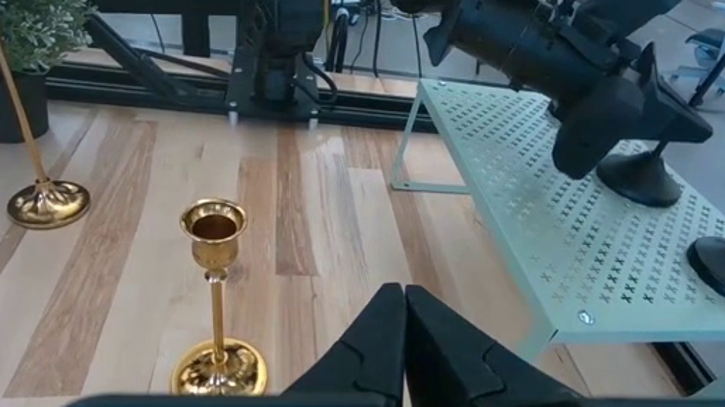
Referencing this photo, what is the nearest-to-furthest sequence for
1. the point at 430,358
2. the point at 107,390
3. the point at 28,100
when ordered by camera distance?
the point at 430,358 → the point at 107,390 → the point at 28,100

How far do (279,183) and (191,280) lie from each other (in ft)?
0.553

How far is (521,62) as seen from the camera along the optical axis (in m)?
0.332

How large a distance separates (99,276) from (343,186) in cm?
27.0

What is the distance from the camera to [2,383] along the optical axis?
0.296 metres

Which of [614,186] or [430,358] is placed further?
[614,186]

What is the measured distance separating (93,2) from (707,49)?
4.503 meters

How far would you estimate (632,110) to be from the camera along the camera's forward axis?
0.268 meters

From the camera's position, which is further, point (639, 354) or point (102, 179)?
point (102, 179)

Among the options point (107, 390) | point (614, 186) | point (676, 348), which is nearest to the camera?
point (107, 390)

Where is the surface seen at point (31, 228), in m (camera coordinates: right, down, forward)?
(-0.296, 0.023, 0.404)

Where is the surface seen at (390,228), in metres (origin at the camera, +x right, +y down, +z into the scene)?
(0.030, 0.028, 0.497)

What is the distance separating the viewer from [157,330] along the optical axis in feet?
1.145

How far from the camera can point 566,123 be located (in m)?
0.300

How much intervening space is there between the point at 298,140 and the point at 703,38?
439.0 cm

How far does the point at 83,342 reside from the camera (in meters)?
0.329

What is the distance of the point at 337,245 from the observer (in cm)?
46.2

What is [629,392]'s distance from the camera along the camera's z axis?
385 mm

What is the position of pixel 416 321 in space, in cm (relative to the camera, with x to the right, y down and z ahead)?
(1.0, 2.2, 8.4)

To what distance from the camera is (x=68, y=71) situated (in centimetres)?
60.1

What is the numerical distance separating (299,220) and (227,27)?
2.016ft

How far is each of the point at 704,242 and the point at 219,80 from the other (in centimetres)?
58.7

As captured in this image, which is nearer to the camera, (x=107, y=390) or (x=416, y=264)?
(x=107, y=390)
